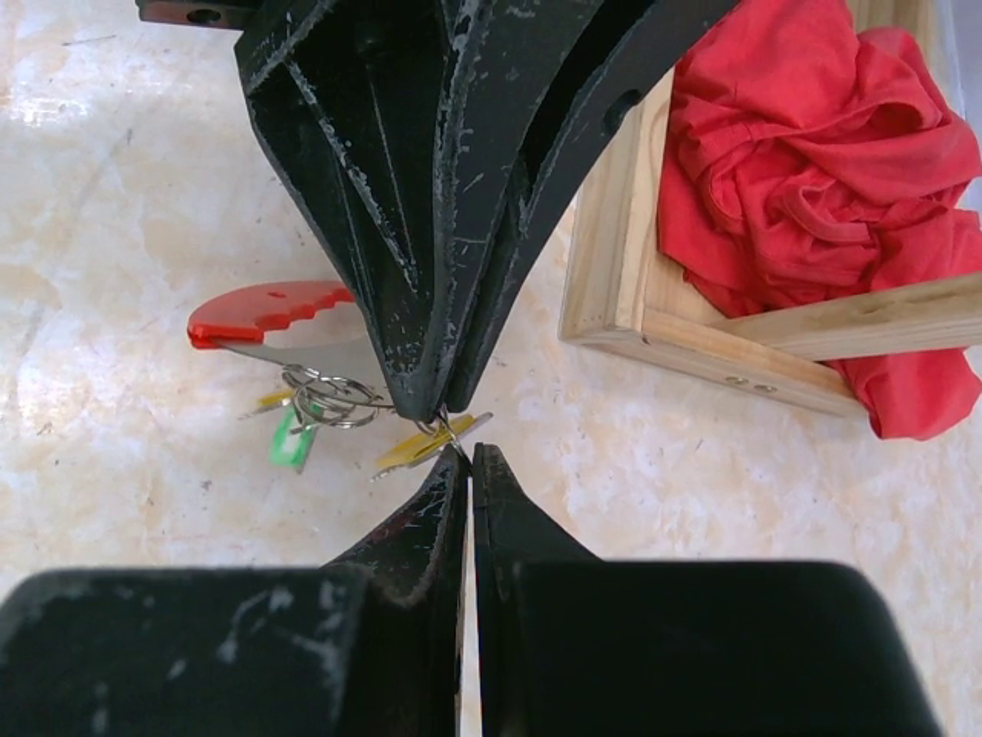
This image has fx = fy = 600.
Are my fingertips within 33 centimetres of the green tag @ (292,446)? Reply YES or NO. YES
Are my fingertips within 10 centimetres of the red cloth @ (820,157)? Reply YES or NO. NO
